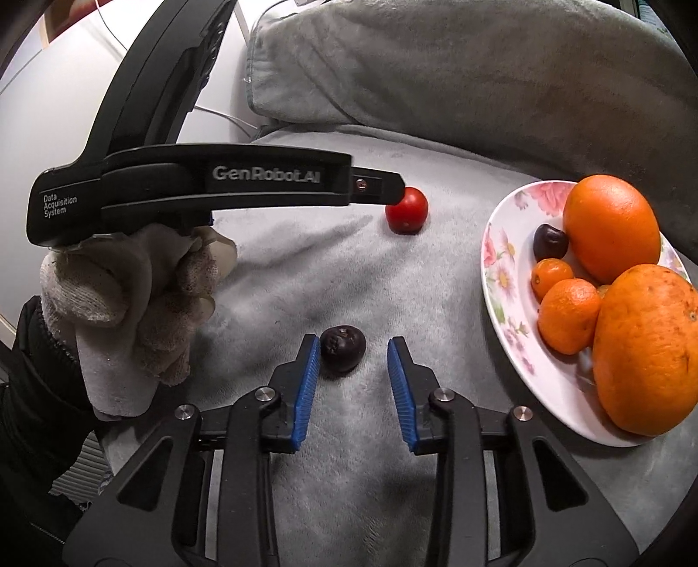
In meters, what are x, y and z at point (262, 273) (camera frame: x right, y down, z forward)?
(-0.065, -0.001, 0.190)

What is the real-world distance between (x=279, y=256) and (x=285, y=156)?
0.138 meters

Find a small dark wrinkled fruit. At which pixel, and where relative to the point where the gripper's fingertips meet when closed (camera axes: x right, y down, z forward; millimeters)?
(342, 346), offset (-5, -3, -8)

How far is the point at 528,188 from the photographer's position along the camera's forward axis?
0.466 ft

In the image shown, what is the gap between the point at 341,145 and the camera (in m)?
0.301

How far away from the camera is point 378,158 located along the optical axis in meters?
0.258

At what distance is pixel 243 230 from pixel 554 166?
29.7 centimetres

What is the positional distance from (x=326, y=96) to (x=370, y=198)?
0.279m

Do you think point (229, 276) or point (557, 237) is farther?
point (229, 276)

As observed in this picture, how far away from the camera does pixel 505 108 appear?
0.563ft

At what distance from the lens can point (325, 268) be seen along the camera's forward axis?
0.591 feet

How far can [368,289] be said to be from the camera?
0.161 metres

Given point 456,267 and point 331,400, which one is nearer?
point 331,400

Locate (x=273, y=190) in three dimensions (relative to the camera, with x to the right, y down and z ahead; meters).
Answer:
(-0.021, -0.023, 0.068)

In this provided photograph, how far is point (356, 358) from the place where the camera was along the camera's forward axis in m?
0.124

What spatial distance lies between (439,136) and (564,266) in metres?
0.204

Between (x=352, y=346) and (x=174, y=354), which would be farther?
(x=352, y=346)

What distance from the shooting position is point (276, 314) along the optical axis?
16.3cm
